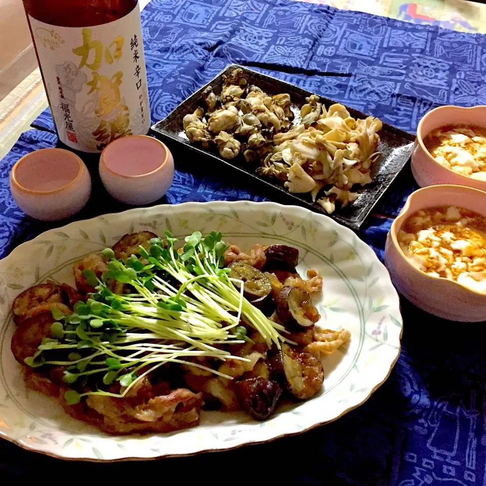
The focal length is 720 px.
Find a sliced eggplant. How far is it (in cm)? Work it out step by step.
Pixel: (297, 371)
Endpoints: (274, 354), (319, 389)
Span in the image = sqrt((319 - 274)^2 + (389 - 354)^2) = 57 px
True span: about 3.7 cm
Distance = focal length * true span / span in the image = 720 * 3.7 / 57 = 46.7 cm
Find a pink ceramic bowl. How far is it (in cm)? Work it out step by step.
Pixel: (50, 184)
Endpoints: (10, 183), (90, 186)
Span in the image = sqrt((90 - 10)^2 + (186 - 183)^2) = 80 px
True span: about 6.2 cm
Distance = focal length * true span / span in the image = 720 * 6.2 / 80 = 55.8 cm
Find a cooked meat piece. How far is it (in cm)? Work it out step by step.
Pixel: (147, 412)
Endpoints: (83, 416), (200, 409)
Span in the image = sqrt((200 - 83)^2 + (416 - 409)^2) = 117 px
True span: about 7.2 cm
Distance = focal length * true span / span in the image = 720 * 7.2 / 117 = 44.3 cm
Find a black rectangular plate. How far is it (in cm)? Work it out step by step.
Pixel: (273, 188)
Endpoints: (154, 125), (395, 177)
Span in the image = sqrt((395 - 154)^2 + (177 - 125)^2) = 247 px
True span: about 21.6 cm
Distance = focal length * true span / span in the image = 720 * 21.6 / 247 = 63.0 cm
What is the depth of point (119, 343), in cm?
46.5
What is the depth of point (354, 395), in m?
0.453
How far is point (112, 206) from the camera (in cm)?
59.2
